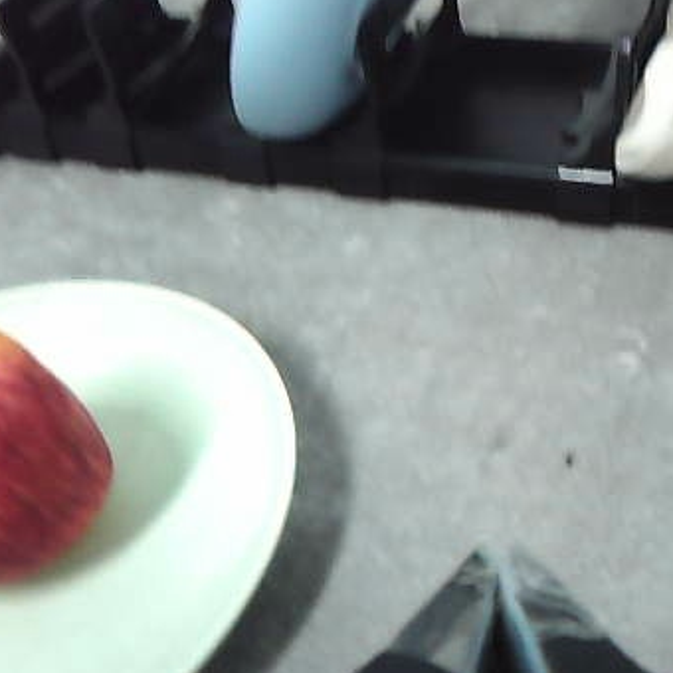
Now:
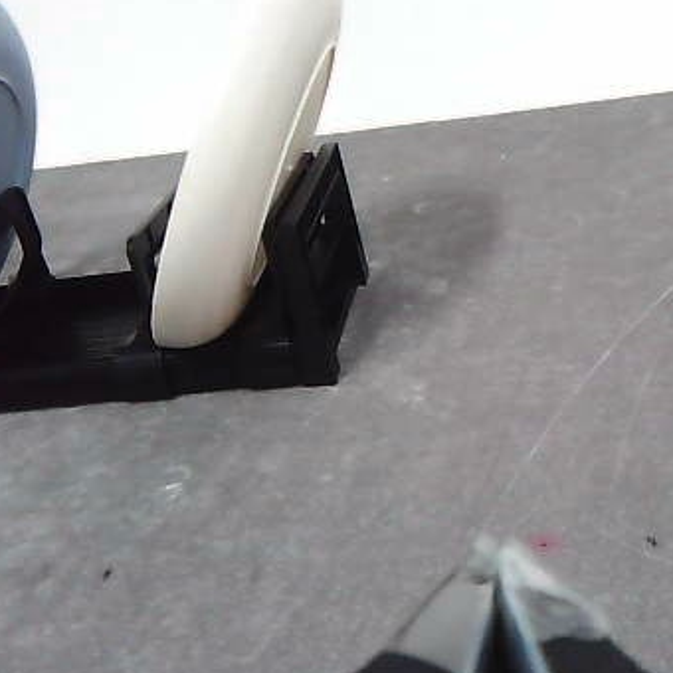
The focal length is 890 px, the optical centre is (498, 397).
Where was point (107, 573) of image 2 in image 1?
[570, 460]
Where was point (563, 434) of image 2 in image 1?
out of view
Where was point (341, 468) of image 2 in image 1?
out of view
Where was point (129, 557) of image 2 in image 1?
[592, 445]
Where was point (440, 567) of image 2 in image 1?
out of view
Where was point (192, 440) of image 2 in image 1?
[642, 296]
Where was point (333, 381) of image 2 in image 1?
out of view
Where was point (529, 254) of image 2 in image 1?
out of view
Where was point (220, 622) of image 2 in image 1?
out of view
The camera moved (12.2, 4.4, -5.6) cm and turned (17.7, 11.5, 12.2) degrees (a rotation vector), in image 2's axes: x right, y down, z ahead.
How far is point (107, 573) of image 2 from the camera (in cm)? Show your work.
Match in image 1: (570, 460)
Lens distortion: small
With the camera's turn undone = (570, 460) rotated by (-17.7, -11.5, -12.2) degrees = (433, 753)
Parallax in x = 433 − 107 = 326 px
Pixels from centre = 433 − 498 = -65 px
Depth = (focal length × move right − pixels from centre × move ahead) ÷ parallax = (890 × 12.2 − (-65) × (-5.6)) ÷ 326 = (10858 − 364) ÷ 326 = 10494 ÷ 326 = 32.2 cm
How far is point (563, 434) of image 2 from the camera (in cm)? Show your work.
Match in image 1: out of view, so can't triangulate
Depth ≈ 36.1 cm
